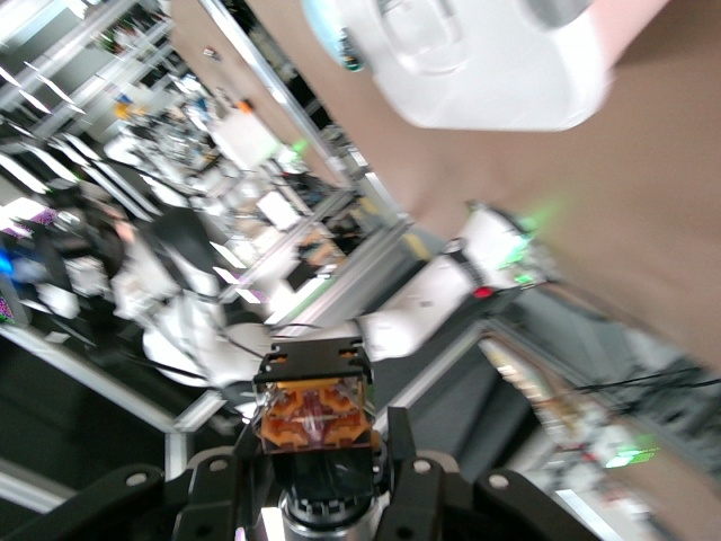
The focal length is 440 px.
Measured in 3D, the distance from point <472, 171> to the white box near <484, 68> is 21.9 inches.
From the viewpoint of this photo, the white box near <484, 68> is 14.2 inches away.
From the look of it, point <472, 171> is 35.5 inches from the camera.
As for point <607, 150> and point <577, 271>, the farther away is point <577, 271>.
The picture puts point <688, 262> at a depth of 22.7 inches.
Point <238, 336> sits 18.9 inches from the camera.
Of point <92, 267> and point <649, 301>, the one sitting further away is point <649, 301>.
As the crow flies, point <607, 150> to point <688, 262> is 7.5 inches.
